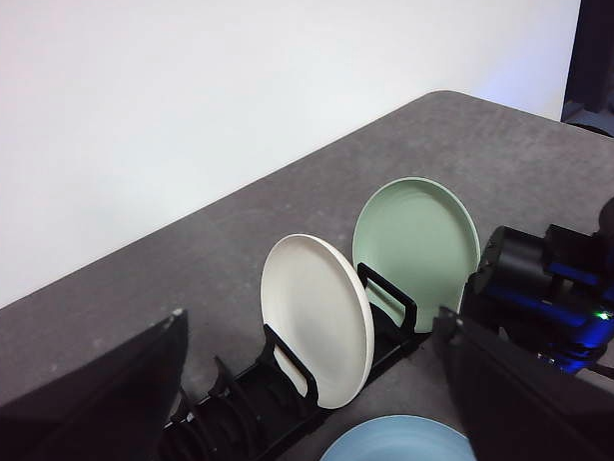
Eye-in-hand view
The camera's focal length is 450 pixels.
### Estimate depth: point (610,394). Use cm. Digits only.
8

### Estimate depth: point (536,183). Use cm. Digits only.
82

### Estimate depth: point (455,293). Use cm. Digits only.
55

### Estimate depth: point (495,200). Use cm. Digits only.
80

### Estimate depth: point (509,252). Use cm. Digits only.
36

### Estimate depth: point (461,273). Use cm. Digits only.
55

